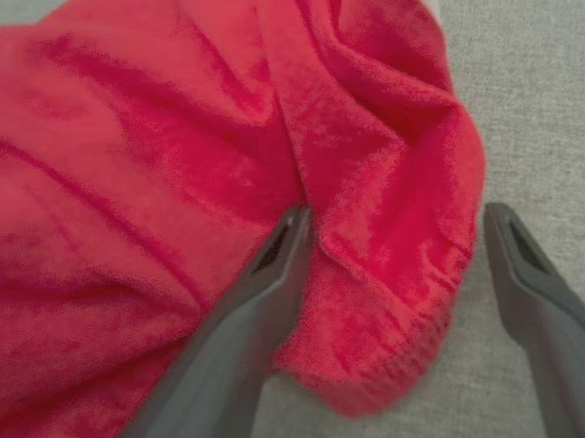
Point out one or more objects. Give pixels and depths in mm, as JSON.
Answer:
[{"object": "garment", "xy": [88, 176], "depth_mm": 105}]

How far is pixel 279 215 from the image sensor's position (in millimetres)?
114

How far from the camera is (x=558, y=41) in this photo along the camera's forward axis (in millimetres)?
138

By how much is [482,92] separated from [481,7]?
5.5 centimetres

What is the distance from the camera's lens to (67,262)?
9.9 centimetres

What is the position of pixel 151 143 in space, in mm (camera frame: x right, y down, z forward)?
(-34, -19, 114)

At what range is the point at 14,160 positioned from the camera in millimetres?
109

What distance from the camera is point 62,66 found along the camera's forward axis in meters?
0.12

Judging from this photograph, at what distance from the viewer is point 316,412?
9.5 centimetres

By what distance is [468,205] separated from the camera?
93mm

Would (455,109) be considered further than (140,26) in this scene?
No

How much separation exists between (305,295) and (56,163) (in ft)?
0.20

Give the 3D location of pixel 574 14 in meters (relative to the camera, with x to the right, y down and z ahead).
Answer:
(0.111, -0.082, 0.146)

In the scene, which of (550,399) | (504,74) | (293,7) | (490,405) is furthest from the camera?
(504,74)

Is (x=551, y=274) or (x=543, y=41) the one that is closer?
(x=551, y=274)

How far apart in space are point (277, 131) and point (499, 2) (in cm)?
12.3

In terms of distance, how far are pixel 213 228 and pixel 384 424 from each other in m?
0.06

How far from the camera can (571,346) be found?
0.210 ft
